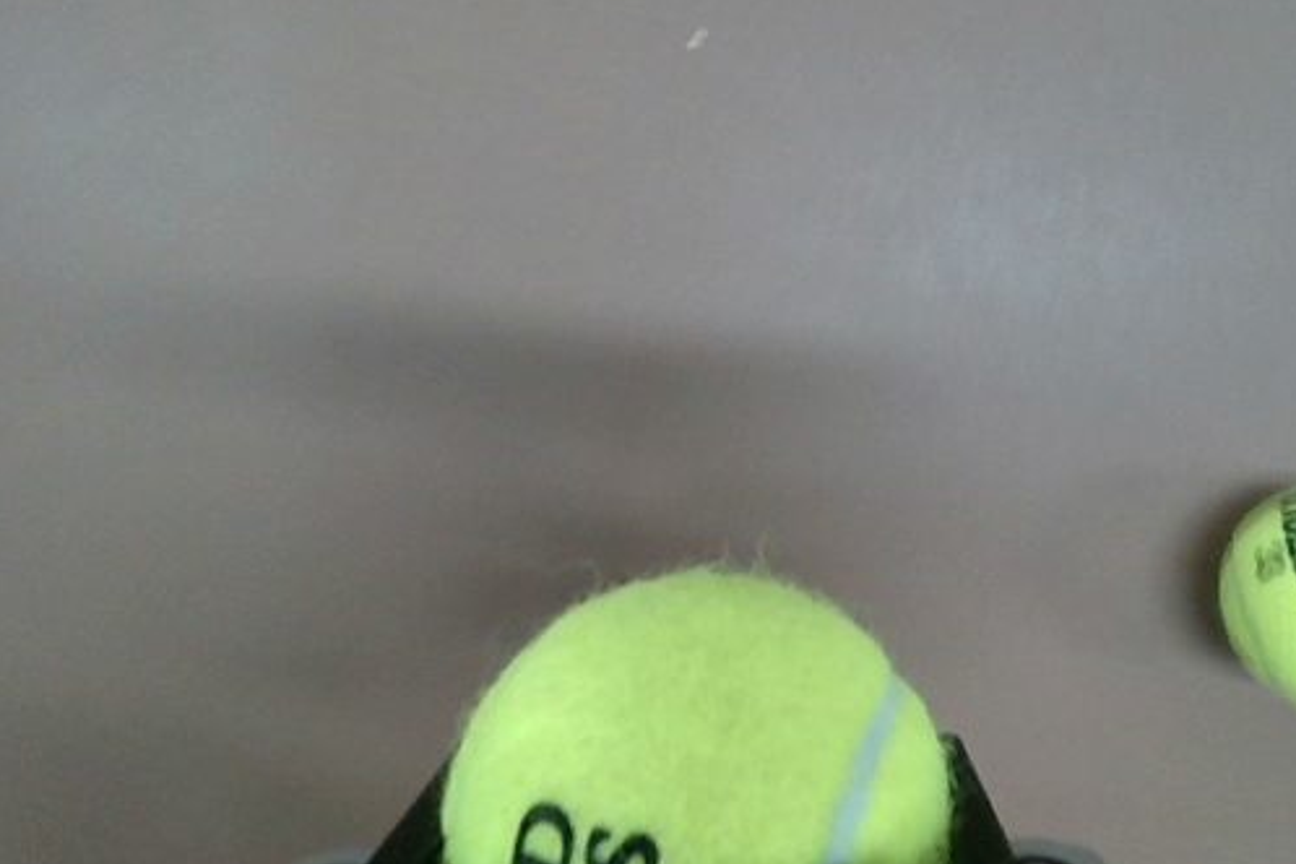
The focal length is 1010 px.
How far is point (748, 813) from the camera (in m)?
0.11
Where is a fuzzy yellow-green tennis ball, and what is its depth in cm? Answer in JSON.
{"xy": [698, 797], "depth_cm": 10.7}
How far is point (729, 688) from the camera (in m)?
0.11
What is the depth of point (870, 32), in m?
0.33
